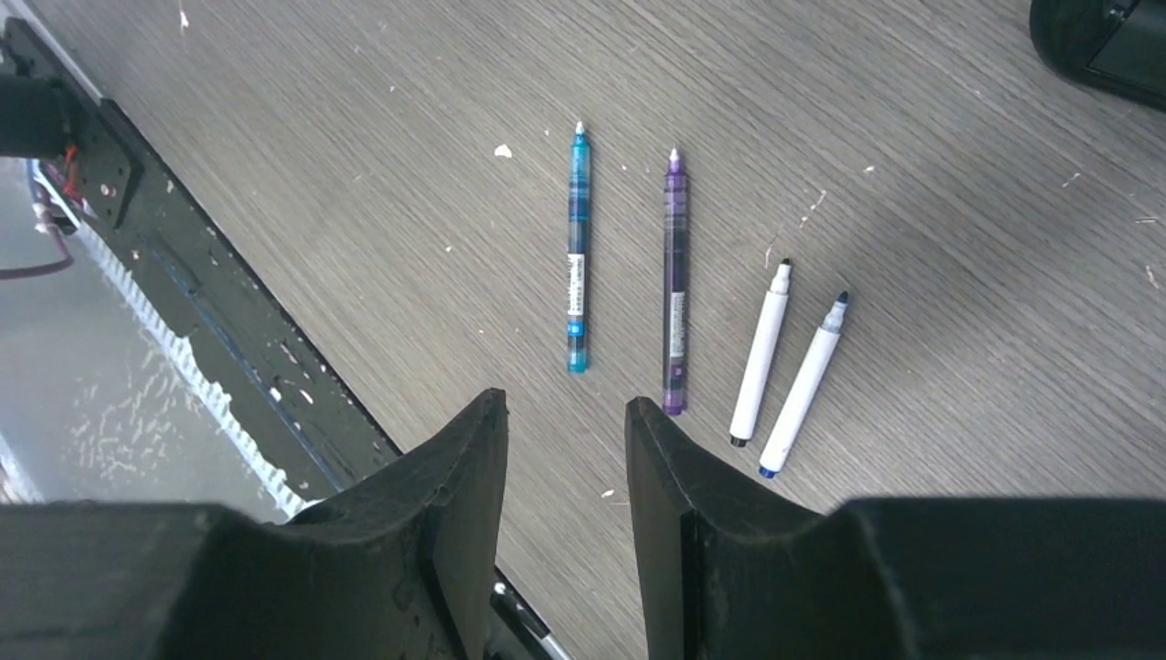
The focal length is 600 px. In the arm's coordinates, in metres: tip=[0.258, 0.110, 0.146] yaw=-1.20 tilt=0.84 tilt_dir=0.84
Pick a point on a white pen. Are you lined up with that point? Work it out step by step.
White pen: pixel (743, 425)
Going straight down, the gripper lands at: (704, 336)
Error right in the image ~ 0.021 m
Error up in the image ~ -0.037 m
Image right, in the arm's axes = (cos(yaw), sin(yaw)) = (cos(-1.20), sin(-1.20)) = (0.362, -0.932)
Image up, in the arm's axes = (-sin(yaw), cos(yaw)) = (0.932, 0.362)
Move = error right * image right + error up * image up = 0.021 * (0.362, -0.932) + (-0.037) * (0.932, 0.362) = (-0.027, -0.033) m
Target = tip + move = (0.258, 0.110) + (-0.027, -0.033) = (0.231, 0.077) m
Distance to move = sqrt((-0.027)**2 + (-0.033)**2) = 0.043 m
Lined up (within 0.02 m)? 0.043 >= 0.02, so no
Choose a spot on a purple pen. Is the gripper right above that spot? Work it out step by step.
Purple pen: pixel (674, 179)
Going straight down, the gripper lands at: (704, 336)
Error right in the image ~ -0.012 m
Error up in the image ~ 0.070 m
Image right, in the arm's axes = (cos(yaw), sin(yaw)) = (cos(-1.20), sin(-1.20)) = (0.362, -0.932)
Image up, in the arm's axes = (-sin(yaw), cos(yaw)) = (0.932, 0.362)
Move = error right * image right + error up * image up = -0.012 * (0.362, -0.932) + 0.070 * (0.932, 0.362) = (0.061, 0.037) m
Target = tip + move = (0.258, 0.110) + (0.061, 0.037) = (0.319, 0.147) m
Distance to move = sqrt(0.061**2 + 0.037**2) = 0.071 m
Lined up (within 0.02 m)? 0.071 >= 0.02, so no
